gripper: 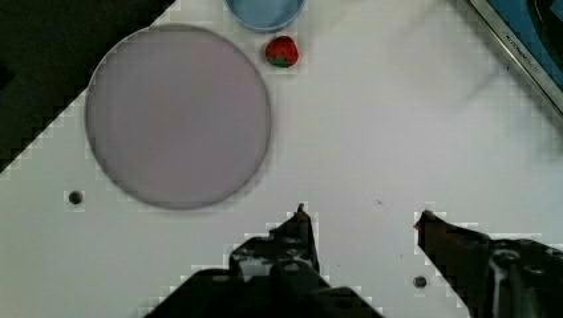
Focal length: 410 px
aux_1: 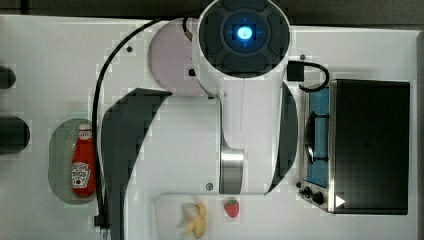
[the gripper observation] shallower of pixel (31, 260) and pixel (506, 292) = Pixel (506, 292)
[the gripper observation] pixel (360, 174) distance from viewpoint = 55 centimetres
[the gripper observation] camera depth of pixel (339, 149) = 56 centimetres
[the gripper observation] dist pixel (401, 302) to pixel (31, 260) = 50 centimetres
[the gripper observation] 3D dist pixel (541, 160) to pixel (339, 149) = 27 centimetres
